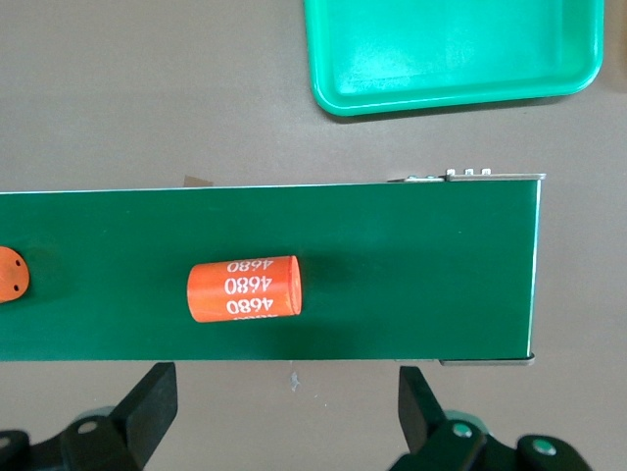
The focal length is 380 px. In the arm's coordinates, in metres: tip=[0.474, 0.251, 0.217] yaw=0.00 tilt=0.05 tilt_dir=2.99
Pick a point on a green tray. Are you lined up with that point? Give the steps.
Green tray: at (395, 54)
Spot straight below the gripper: (310, 289)
Gap right in the picture: about 0.079 m
Gap up in the picture: about 0.207 m
Picture right, in the arm's axes = (cos(yaw), sin(yaw)) = (cos(0.00), sin(0.00)) = (1.000, 0.000)
Picture up, in the arm's axes = (-sin(yaw), cos(yaw)) = (0.000, 1.000)
Move = gap right * picture right + gap up * picture up = 0.079 * (1.000, 0.000) + 0.207 * (0.000, 1.000) = (0.079, 0.207) m
New position = tip + move = (0.474, 0.251) + (0.079, 0.207) = (0.553, 0.458) m
Distance to move = sqrt(0.079^2 + 0.207^2) = 0.222 m
Lined up (within 0.02 m)? 0.222 >= 0.02, so no
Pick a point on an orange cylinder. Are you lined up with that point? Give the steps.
Orange cylinder: at (253, 288)
Spot straight below the gripper: (310, 289)
Gap right in the picture: about -0.037 m
Gap up in the picture: about 0.013 m
Picture right, in the arm's axes = (cos(yaw), sin(yaw)) = (cos(0.00), sin(0.00)) = (1.000, 0.000)
Picture up, in the arm's axes = (-sin(yaw), cos(yaw)) = (0.000, 1.000)
Move = gap right * picture right + gap up * picture up = -0.037 * (1.000, 0.000) + 0.013 * (0.000, 1.000) = (-0.037, 0.013) m
New position = tip + move = (0.474, 0.251) + (-0.037, 0.013) = (0.437, 0.264) m
Distance to move = sqrt((-0.037)^2 + 0.013^2) = 0.039 m
Lined up (within 0.02 m)? 0.039 >= 0.02, so no
